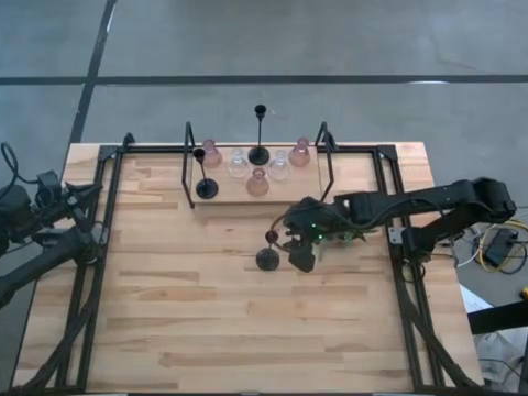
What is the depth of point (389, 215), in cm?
69.7
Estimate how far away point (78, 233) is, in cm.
92.8
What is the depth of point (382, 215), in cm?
69.3
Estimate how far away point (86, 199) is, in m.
0.814
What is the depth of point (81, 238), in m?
0.923
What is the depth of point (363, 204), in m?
0.712
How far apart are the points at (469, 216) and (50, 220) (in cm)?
89.5
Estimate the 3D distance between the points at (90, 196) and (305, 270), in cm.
52.9
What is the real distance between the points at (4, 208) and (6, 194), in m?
0.032
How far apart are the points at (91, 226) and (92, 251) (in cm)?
20.2
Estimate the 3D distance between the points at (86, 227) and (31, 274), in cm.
26.9
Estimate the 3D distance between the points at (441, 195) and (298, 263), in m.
0.323
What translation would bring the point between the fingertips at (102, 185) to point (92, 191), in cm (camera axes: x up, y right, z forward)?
-1.6, -1.2, -2.9
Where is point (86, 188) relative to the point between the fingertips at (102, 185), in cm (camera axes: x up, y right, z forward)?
-0.9, -3.0, -2.3
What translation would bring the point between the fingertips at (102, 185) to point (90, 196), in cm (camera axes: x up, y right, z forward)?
-2.7, -1.8, -2.7
